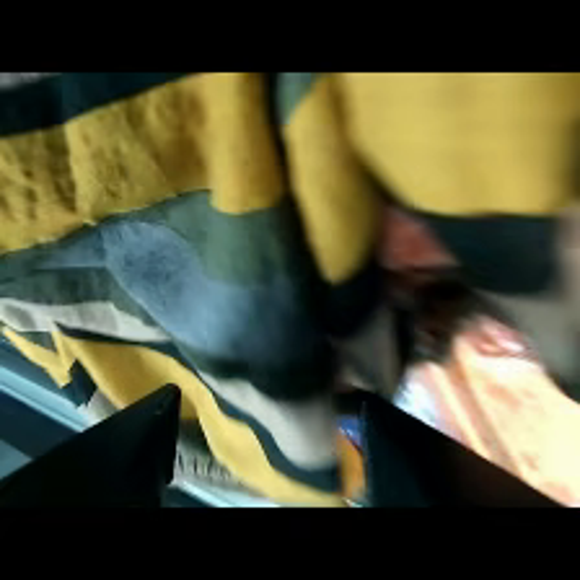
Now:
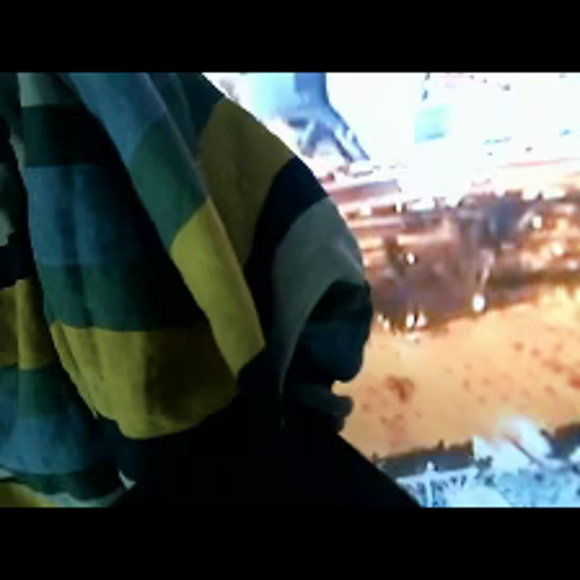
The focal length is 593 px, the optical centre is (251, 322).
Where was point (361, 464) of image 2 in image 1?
on the gripper
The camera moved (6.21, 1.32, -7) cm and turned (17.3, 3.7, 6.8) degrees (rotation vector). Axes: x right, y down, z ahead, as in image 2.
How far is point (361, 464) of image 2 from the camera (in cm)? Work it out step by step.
Match in image 1: it moves with the camera, so can't triangulate
Depth by eye ≈ 11.3 cm
